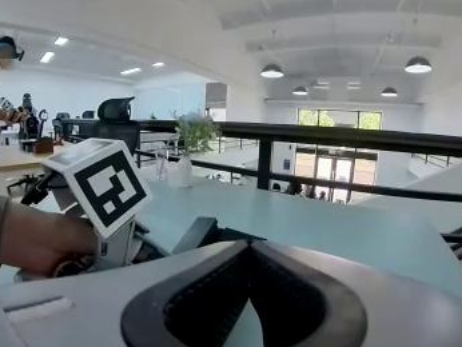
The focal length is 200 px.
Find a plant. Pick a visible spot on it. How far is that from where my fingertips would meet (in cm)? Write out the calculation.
Where the fingertips would meet: pixel (236, 240), depth ≈ 10.7 cm
Plant: pixel (198, 130), depth ≈ 77.6 cm
Ahead = object depth − fingertip depth = 77.6 − 10.7 = 66.9 cm
Right of the fingertips ≈ -19.2 cm
Down from the fingertips ≈ -11.5 cm
Distance = √(ahead² + right² + down²) = √(66.9² + (-19.2)² + (-11.5)²) = 70.5 cm
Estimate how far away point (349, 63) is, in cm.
522.7
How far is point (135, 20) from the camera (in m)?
3.144
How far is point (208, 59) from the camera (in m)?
4.957
